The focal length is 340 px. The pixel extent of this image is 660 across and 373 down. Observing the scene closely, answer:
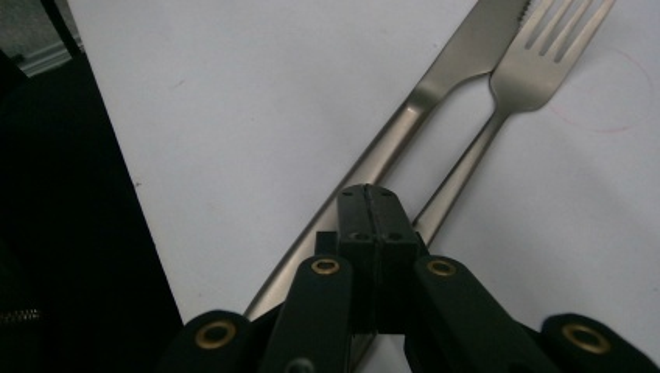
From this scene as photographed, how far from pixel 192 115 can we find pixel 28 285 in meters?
0.082

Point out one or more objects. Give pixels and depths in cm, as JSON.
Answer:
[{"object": "knife", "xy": [436, 86], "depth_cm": 12.4}, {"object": "fork", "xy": [531, 70], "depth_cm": 12.5}]

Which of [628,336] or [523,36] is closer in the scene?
[628,336]

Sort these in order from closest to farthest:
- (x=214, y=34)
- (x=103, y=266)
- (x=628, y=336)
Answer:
(x=628, y=336)
(x=103, y=266)
(x=214, y=34)

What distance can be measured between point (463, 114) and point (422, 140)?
0.061ft

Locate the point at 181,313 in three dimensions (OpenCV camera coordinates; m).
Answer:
(-0.047, 0.040, 0.107)

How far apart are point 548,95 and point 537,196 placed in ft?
0.128

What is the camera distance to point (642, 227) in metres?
0.104

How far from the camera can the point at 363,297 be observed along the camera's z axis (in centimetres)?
7.2

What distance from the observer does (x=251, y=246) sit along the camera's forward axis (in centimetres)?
11.2

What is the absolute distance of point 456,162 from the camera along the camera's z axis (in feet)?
0.383

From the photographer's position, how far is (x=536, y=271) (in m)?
0.102

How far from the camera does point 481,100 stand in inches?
4.88

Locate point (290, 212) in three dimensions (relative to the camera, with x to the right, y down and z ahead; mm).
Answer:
(-13, 9, 116)

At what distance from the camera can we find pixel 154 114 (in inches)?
5.34

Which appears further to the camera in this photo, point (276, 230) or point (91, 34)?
point (91, 34)

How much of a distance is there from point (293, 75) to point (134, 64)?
7.1cm

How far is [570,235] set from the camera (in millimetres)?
105
